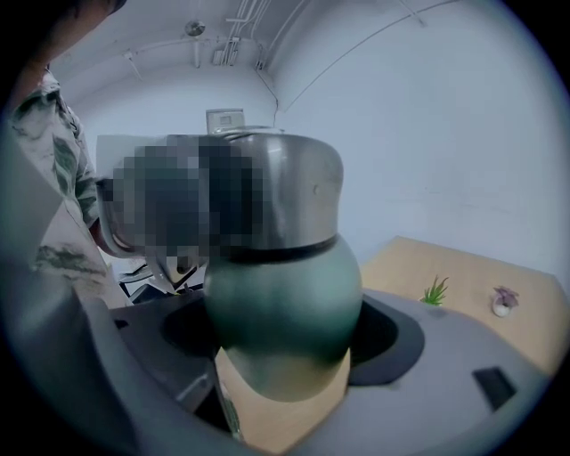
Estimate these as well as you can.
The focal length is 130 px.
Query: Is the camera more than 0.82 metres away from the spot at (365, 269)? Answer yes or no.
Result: no
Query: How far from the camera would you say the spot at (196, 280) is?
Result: 1.600 metres
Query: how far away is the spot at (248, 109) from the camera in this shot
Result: 1.419 metres
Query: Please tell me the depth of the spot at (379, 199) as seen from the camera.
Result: 0.800 metres
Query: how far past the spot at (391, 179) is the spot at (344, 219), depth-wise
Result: 0.433 metres
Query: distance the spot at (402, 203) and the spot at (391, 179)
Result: 0.164 metres
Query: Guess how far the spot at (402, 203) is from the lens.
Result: 0.670 metres
